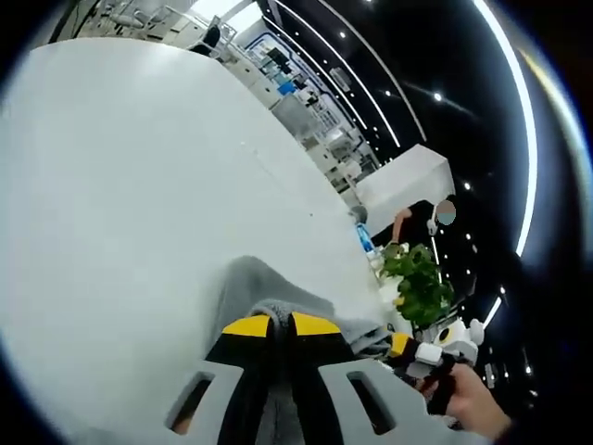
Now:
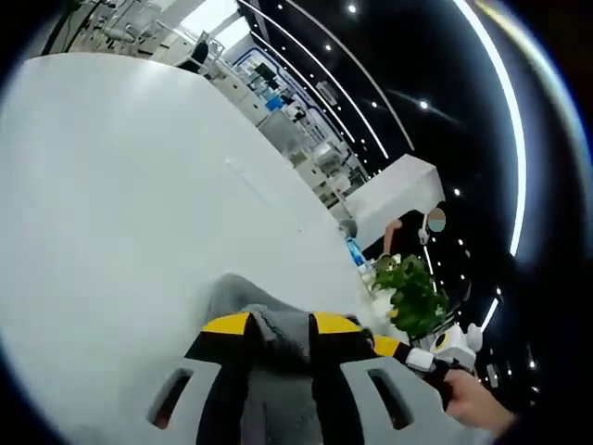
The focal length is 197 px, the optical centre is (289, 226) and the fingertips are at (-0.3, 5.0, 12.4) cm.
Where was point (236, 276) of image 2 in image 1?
[248, 257]
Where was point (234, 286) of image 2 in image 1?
[249, 268]
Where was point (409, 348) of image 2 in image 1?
[416, 342]
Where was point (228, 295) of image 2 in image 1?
[243, 279]
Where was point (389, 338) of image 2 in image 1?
[397, 333]
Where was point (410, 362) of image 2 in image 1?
[419, 356]
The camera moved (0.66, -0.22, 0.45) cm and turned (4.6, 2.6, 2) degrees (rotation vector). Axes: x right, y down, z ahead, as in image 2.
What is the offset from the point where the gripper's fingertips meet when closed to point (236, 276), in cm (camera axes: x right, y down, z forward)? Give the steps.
Same point in image 1: (248, 257)
Lens distortion: small
Corrected for the turn = (248, 257) rotated by (-4.6, -2.6, -2) degrees = (239, 275)
Shift in x = 239 - 236 = 3 px, too small to triangulate
Depth by eye ≈ 20.8 cm
Right of the camera ≈ -5.9 cm
Down from the camera ≈ 5.6 cm
Offset = (right, down, depth) - fingertips = (-5.9, 5.6, 20.8) - (-0.3, 5.0, 12.4) = (-5.6, 0.6, 8.4) cm
Between the fingers? no
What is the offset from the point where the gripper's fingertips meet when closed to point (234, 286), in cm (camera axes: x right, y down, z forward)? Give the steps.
Same point in image 1: (249, 268)
Lens distortion: small
Corrected for the turn = (249, 268) rotated by (-4.6, -2.6, -2) degrees = (240, 287)
Shift in x = 240 - 234 = 6 px, too small to triangulate
Depth by eye ≈ 19.6 cm
Right of the camera ≈ -5.8 cm
Down from the camera ≈ 6.3 cm
Offset = (right, down, depth) - fingertips = (-5.8, 6.3, 19.6) - (-0.3, 5.0, 12.4) = (-5.5, 1.3, 7.2) cm
Between the fingers? no
